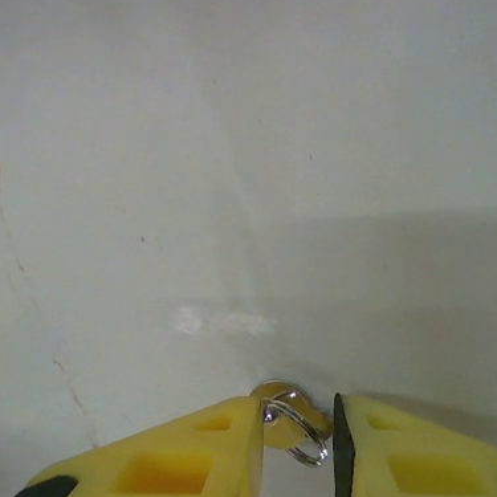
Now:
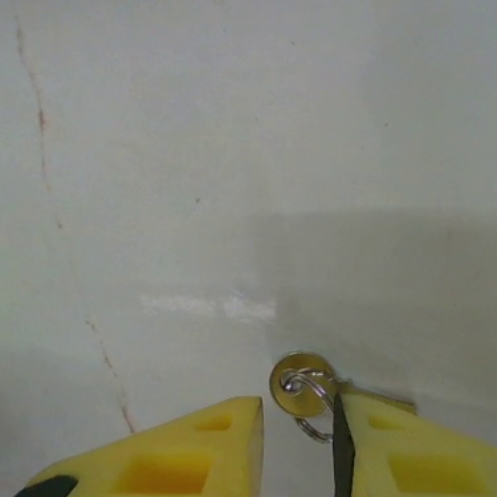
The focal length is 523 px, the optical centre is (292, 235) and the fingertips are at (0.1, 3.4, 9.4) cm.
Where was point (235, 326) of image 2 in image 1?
[208, 347]
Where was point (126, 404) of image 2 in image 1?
[98, 438]
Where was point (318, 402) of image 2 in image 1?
[297, 431]
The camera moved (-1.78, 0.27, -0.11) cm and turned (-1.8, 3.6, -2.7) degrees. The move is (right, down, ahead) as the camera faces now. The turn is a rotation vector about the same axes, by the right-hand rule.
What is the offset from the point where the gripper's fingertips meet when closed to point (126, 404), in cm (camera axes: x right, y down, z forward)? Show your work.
In image 1: (98, 438)
Lens distortion: small
Corrected for the turn = (98, 438) rotated by (1.8, -3.6, 2.7) degrees = (53, 414)
Parallax in x = 53 - 126 = -73 px
Pixels from centre = 53 - 292 = -239 px
Depth = (focal length * move right - pixels from centre * move ahead) / parallax = (523 * (-1.78) - (-239) * (-0.11)) / (-73) = (-930.94 - 26.29) / (-73) = -957.23 / (-73) = 13.1 cm
Right of the camera = (x - centre x) * depth / focal length = (126 - 292) * 13.1 / 523 = -4.2 cm
Down from the camera = (y - centre y) * depth / focal length = (404 - 235) * 13.1 / 523 = 4.2 cm
Offset = (right, down, depth) - fingertips = (-4.2, 4.2, 13.1) - (0.1, 3.4, 9.4) = (-4.3, 0.8, 3.7) cm
Would the fingertips close on that exact spot? no
